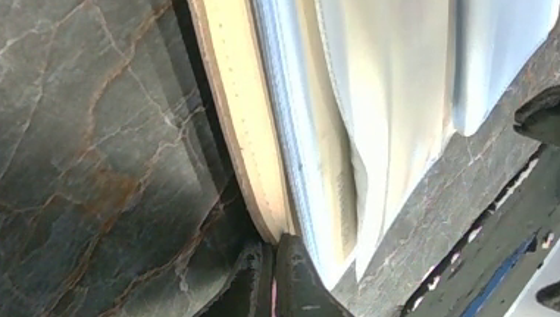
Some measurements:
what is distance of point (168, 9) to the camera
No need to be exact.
10 cm
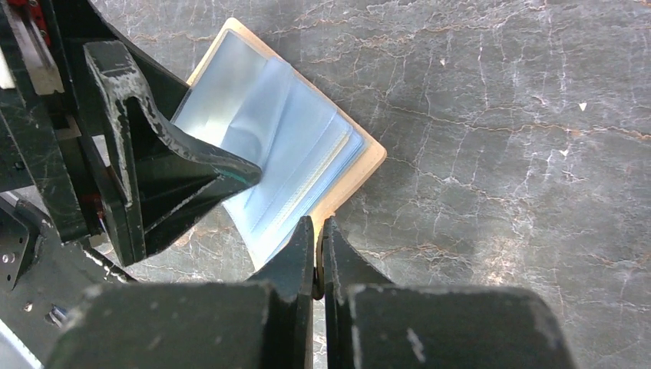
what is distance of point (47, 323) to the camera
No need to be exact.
30 cm
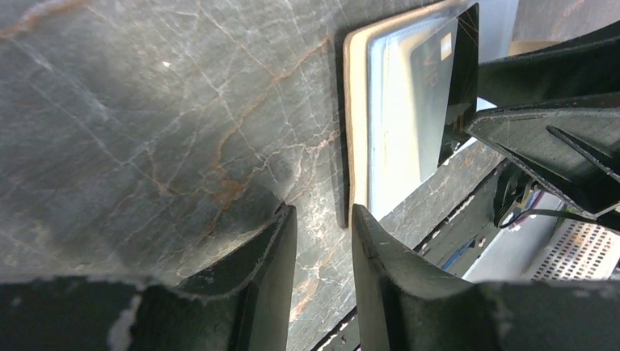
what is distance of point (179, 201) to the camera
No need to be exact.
12 cm
